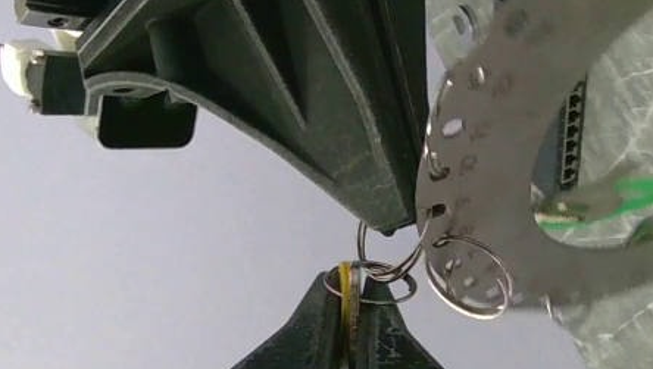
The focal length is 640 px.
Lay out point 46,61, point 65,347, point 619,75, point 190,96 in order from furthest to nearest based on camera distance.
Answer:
point 65,347 → point 619,75 → point 46,61 → point 190,96

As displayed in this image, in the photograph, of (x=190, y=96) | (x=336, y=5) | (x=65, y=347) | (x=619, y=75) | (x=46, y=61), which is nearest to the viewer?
(x=336, y=5)

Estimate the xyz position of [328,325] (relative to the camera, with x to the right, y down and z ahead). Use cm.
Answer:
(0.1, 2.4, 10.8)

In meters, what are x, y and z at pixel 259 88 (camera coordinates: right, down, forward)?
(-0.017, -0.024, 0.165)

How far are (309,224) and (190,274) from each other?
0.133 metres

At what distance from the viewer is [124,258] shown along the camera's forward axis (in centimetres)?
66.1

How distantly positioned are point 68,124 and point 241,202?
199 millimetres

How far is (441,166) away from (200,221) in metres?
0.571

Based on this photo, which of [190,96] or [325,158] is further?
[190,96]

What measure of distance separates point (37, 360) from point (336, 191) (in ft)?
1.915

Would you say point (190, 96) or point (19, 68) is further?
point (19, 68)

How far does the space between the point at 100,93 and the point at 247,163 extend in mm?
494

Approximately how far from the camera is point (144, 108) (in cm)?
25.6

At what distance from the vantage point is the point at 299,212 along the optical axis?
68.9 centimetres

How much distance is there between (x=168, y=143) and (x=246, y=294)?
16.22 inches

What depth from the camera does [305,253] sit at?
2.215ft

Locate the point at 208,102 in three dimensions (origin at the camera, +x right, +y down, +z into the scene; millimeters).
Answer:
(-31, -21, 172)

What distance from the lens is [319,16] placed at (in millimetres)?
137

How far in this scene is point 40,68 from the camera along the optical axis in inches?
9.48

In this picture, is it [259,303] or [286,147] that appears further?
[259,303]

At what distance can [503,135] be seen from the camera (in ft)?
0.415

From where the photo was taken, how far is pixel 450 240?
0.137 m

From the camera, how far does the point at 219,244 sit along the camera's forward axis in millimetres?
672
